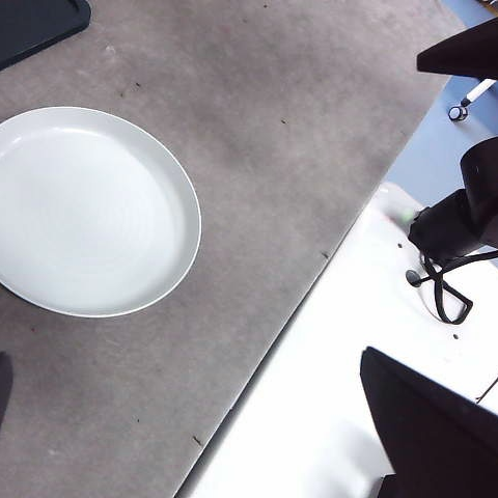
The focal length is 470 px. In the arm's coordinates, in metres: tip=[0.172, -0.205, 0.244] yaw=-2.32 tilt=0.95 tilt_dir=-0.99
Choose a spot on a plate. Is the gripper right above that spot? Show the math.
Plate: at (80, 215)
Spot straight below the gripper: (81, 468)
Offset right in the picture ≈ -0.024 m
Offset up in the picture ≈ 0.181 m
Picture right, in the arm's axes = (cos(yaw), sin(yaw)) = (cos(-2.32), sin(-2.32)) = (-0.681, -0.732)
Picture up, in the arm's axes = (-sin(yaw), cos(yaw)) = (0.732, -0.681)
Move = offset right · picture right + offset up · picture up = -0.024 · (-0.681, -0.732) + 0.181 · (0.732, -0.681) = (0.149, -0.106) m
New position = tip + move = (0.172, -0.205) + (0.149, -0.106) = (0.321, -0.311) m
Length of the move = √(0.149² + (-0.106)²) = 0.183 m
Lined up (within 0.02 m)? 0.183 ≥ 0.02, so no
